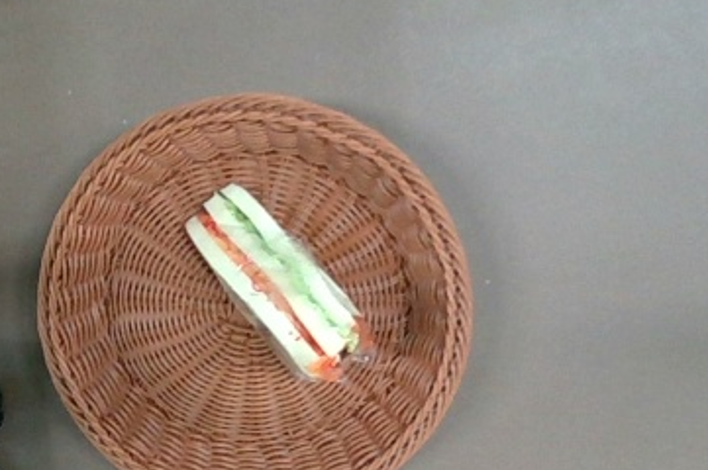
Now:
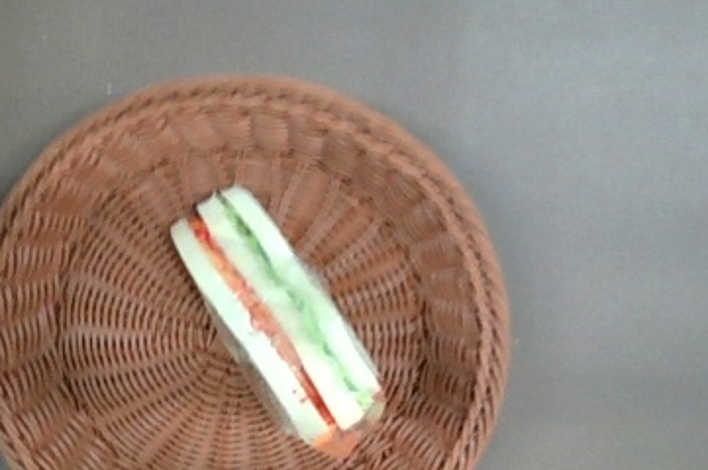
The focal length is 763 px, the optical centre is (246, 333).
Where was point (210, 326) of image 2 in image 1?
[228, 300]
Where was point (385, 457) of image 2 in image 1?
[389, 391]
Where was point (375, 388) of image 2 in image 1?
[351, 322]
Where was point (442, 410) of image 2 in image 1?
[427, 344]
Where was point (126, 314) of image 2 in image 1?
[161, 300]
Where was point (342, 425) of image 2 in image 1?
[330, 354]
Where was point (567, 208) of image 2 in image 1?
[511, 163]
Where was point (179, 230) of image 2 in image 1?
[192, 224]
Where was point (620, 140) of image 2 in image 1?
[546, 100]
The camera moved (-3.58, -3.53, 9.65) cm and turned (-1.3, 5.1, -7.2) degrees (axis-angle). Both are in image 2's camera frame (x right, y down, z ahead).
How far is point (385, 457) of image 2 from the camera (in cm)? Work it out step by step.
Same point in image 1: (389, 391)
Lens distortion: small
Without the rotation = (389, 391) rotated by (1.3, -5.1, 7.2) degrees = (313, 386)
Shift in x = 313 - 385 = -72 px
Pixels from centre = 313 - 246 = 67 px
Depth = (focal length × move right - pixels from centre × move ahead) / shift = (763 × (-3.58) - 67 × 9.65) / (-72) = (-2731.54 - 646.55) / (-72) = -3378.09 / (-72) = 46.9 cm
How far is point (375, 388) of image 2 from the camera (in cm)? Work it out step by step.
Same point in image 1: (351, 322)
Lens distortion: small
Without the rotation = (351, 322) rotated by (1.3, -5.1, 7.2) degrees = (284, 314)
Shift in x = 284 - 375 = -91 px
Pixels from centre = 284 - 246 = 38 px
Depth = (focal length × move right - pixels from centre × move ahead) / shift = (763 × (-3.58) - 38 × 9.65) / (-91) = (-2731.54 - 366.7) / (-91) = -3098.24 / (-91) = 34.0 cm
